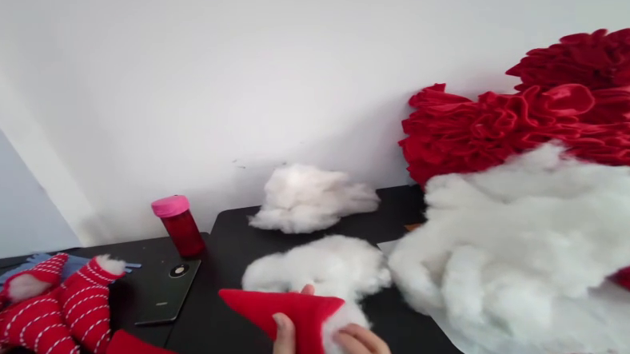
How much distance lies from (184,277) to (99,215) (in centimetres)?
43.4

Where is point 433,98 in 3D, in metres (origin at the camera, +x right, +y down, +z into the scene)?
(0.286, -0.258, 0.645)

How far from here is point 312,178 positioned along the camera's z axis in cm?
59.7

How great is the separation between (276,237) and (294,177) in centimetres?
20.9

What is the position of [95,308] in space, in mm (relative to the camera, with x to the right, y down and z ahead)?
(-365, 291, 399)

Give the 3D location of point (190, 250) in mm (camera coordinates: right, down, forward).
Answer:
(-290, 226, 572)

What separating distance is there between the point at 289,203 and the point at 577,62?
27.03 inches

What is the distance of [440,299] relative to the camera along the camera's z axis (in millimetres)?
409

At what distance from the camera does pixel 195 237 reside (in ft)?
1.892

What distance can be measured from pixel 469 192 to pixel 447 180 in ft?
0.182

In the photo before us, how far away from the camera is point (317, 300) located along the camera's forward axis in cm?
29.4

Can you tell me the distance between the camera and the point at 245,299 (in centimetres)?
30.8

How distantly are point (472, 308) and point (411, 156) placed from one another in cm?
44.2

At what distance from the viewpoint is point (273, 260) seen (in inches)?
19.27

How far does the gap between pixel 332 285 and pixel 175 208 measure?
356mm

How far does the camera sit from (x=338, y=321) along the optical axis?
0.281 metres

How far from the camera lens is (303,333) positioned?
0.888ft

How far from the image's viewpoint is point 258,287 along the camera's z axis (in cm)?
43.5
